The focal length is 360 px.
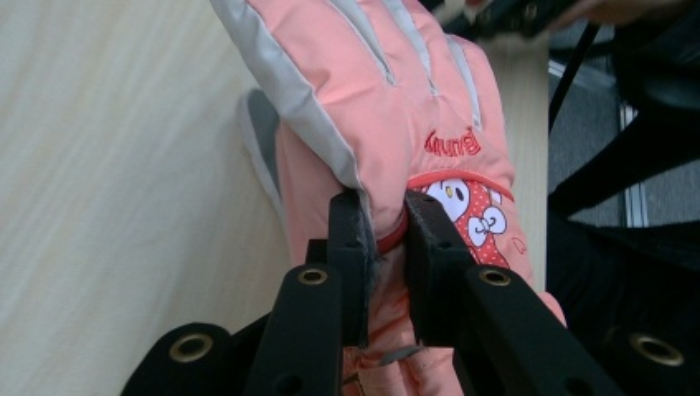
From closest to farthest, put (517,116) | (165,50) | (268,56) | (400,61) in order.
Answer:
1. (268,56)
2. (400,61)
3. (165,50)
4. (517,116)

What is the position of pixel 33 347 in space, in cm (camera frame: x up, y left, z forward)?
(-7.0, 14.8, 16.7)

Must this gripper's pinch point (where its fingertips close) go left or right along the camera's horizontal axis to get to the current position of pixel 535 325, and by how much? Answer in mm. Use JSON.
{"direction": "right", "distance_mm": 20}

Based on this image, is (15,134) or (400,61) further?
(15,134)

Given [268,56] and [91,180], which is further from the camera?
[91,180]

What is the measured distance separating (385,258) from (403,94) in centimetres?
4.8

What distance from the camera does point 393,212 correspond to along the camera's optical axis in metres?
0.095

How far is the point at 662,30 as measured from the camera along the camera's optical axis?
0.251 m

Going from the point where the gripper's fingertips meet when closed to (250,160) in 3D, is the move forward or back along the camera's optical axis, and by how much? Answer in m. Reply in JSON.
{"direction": "forward", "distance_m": 0.109}

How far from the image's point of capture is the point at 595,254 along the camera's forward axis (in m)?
0.386

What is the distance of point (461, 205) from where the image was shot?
0.116 m

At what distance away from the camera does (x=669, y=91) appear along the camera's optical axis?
275mm

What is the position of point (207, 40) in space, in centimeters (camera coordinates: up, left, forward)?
(10.8, 9.8, 24.4)

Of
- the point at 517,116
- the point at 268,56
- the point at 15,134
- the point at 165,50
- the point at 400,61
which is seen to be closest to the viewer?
the point at 268,56

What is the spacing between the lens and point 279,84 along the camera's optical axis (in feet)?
0.288

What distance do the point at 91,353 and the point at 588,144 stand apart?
64.04 inches

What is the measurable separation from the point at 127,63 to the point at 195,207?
10.5 centimetres

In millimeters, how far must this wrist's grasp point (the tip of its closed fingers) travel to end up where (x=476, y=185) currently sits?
37

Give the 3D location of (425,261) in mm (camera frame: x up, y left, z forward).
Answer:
(-14, -16, 79)

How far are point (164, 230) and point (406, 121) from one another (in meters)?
0.156

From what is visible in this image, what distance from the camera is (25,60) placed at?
0.209 metres

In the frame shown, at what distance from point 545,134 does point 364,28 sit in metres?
0.246

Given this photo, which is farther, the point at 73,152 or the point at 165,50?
the point at 165,50

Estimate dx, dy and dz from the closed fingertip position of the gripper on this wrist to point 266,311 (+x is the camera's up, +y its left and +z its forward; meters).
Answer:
(-0.055, 0.056, 0.084)

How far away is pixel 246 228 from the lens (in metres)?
0.209

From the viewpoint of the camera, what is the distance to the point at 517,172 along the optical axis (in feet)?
0.892

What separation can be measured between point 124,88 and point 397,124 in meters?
0.198
